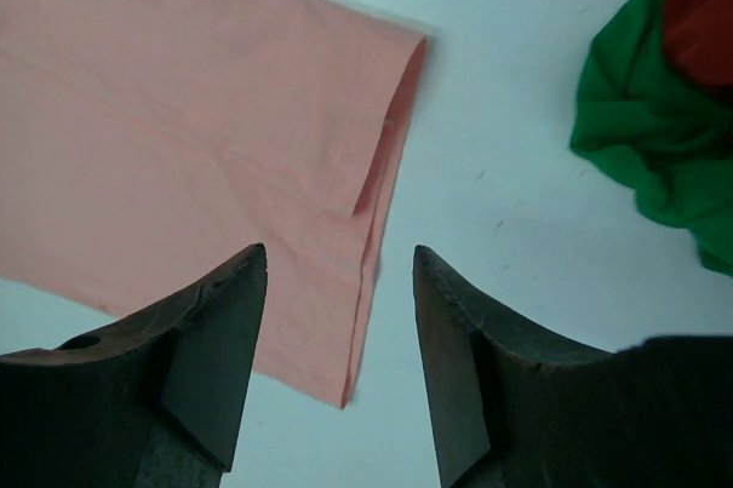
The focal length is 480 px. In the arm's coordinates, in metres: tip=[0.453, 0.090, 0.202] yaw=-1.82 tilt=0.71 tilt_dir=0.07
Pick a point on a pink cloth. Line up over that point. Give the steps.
Pink cloth: at (169, 113)
Going straight down, the gripper lands at: (419, 169)
Offset right in the picture: about -0.190 m
Offset up in the picture: about 0.035 m
Picture right, in the arm's axes = (cos(yaw), sin(yaw)) = (cos(-1.82), sin(-1.82)) = (-0.247, -0.969)
Picture up, in the arm's axes = (-sin(yaw), cos(yaw)) = (0.969, -0.247)
Move = offset right * picture right + offset up * picture up = -0.190 * (-0.247, -0.969) + 0.035 * (0.969, -0.247) = (0.081, 0.175) m
New position = tip + move = (0.453, 0.090) + (0.081, 0.175) = (0.534, 0.265) m
Length of the move = sqrt(0.081^2 + 0.175^2) = 0.193 m
Lined up to begin with (within 0.02 m)? 0.193 >= 0.02, so no
